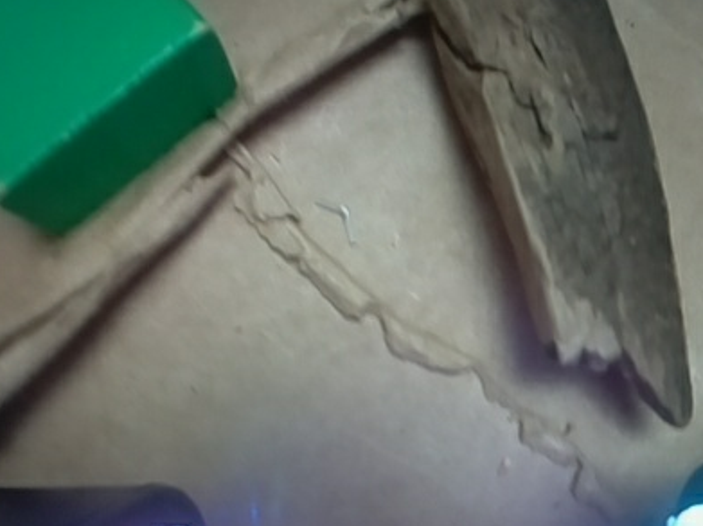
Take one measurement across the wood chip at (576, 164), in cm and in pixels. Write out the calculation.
Real size: about 2.1 cm
Opposite edges: (494, 192), (650, 140)
Apparent size = sqrt((650 - 494)^2 + (192 - 140)^2) = 164 px
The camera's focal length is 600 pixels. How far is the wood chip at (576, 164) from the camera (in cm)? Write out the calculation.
Depth = focal length * real size / apparent size = 600 * 2.1 / 164 = 7.7 cm
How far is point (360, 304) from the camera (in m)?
0.08
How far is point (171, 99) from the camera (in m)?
0.07
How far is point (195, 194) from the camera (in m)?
0.07
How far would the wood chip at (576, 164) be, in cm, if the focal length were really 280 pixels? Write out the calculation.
Depth = focal length * real size / apparent size = 280 * 2.1 / 164 = 3.6 cm
